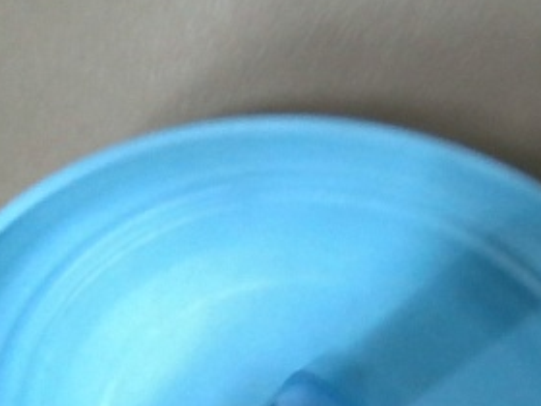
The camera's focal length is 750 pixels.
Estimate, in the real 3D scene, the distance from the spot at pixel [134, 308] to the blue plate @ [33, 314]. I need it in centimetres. 2.3
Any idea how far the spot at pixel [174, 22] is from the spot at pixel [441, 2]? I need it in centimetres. 5.8
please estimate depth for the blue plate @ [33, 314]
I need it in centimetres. 18.0
